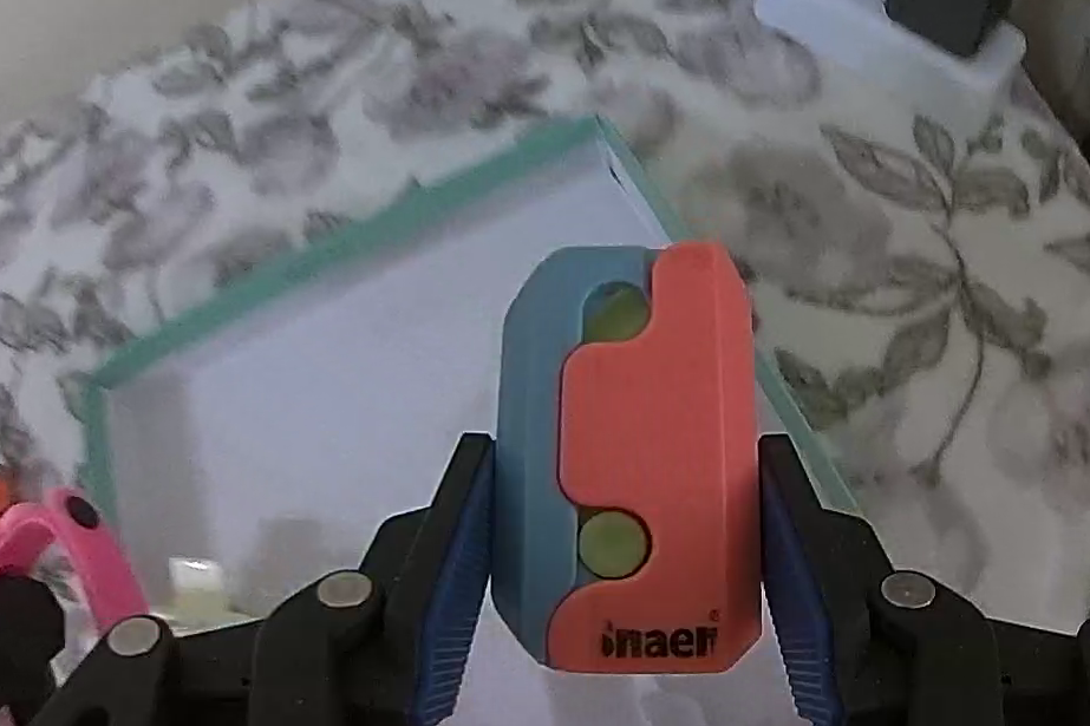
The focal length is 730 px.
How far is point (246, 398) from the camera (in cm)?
24.7
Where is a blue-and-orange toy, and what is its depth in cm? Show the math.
Position in the image: (626, 471)
Opposite edges: (495, 457), (757, 457)
Size in the image = 757 - 495 = 262 px
Physical size ≈ 4.1 cm
Depth = focal length × physical size / size in the image = 730 × 4.1 / 262 = 11.4 cm
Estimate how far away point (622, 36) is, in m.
0.317
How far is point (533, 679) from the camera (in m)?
0.188
